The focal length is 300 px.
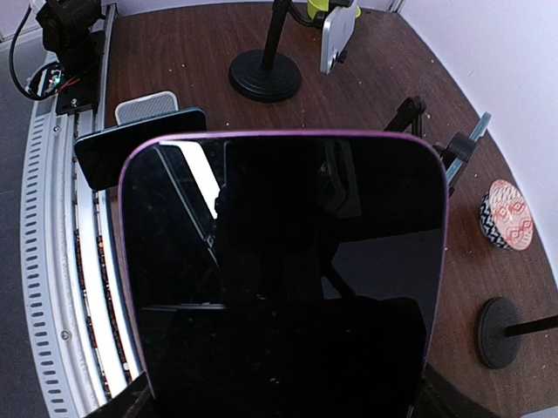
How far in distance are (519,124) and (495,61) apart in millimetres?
147

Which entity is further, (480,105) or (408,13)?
(408,13)

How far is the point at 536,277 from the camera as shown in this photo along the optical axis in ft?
1.321

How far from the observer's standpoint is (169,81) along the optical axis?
1.297ft

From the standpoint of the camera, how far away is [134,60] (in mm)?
400

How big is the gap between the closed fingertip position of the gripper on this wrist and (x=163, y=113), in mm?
268

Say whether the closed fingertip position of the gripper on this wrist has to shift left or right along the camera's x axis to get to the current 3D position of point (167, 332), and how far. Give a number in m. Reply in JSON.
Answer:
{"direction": "left", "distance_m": 0.026}

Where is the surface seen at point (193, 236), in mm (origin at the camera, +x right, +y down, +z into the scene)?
(-17, 6, 56)

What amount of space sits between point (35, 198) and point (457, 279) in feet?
1.899

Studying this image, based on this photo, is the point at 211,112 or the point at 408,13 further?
the point at 408,13

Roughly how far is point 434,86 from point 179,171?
24.98 inches

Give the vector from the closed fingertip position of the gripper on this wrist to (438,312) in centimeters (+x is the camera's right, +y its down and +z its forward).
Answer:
(20.5, 8.5, 24.7)

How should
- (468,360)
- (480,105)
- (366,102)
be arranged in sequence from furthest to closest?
(480,105), (366,102), (468,360)

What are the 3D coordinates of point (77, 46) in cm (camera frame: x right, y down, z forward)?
(-29.6, -23.0, 30.9)

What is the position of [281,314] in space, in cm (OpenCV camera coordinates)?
(0.0, 2.2, 5.8)

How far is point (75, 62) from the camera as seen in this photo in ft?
1.077

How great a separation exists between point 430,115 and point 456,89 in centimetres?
16.4

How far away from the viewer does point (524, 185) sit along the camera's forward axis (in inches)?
19.25

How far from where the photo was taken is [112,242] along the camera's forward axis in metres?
0.296

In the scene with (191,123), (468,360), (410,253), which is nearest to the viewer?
(410,253)

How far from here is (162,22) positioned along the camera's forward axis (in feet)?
1.477

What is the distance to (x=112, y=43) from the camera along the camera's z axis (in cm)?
40.9

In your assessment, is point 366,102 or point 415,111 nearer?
point 415,111

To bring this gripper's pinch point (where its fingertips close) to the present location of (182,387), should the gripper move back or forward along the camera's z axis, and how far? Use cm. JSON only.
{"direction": "back", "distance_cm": 3.4}

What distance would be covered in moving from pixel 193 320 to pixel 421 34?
33.80 inches

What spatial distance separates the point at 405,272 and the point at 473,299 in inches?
16.13

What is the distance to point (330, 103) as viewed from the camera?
0.438 m
